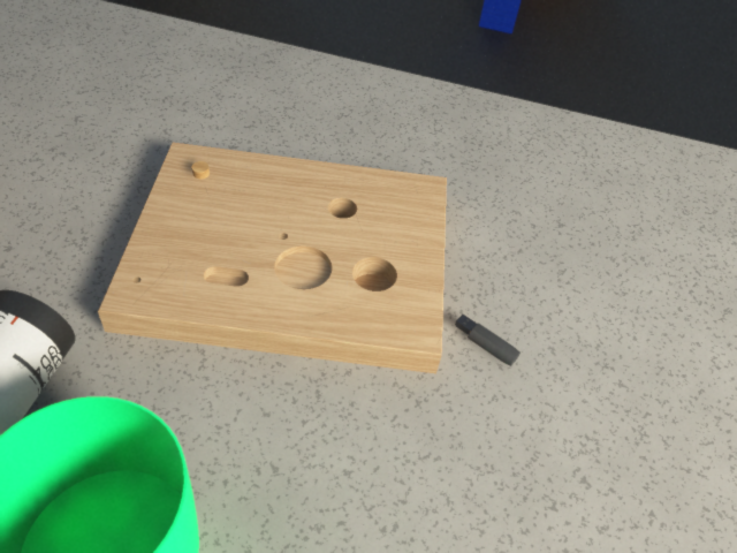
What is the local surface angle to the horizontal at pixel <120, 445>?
~88°
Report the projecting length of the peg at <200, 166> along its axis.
~0.007 m
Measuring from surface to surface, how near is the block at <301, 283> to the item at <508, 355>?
~0.011 m
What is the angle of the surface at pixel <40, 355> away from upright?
~24°
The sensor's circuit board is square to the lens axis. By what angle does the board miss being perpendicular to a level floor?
~49°
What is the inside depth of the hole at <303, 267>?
~0.006 m
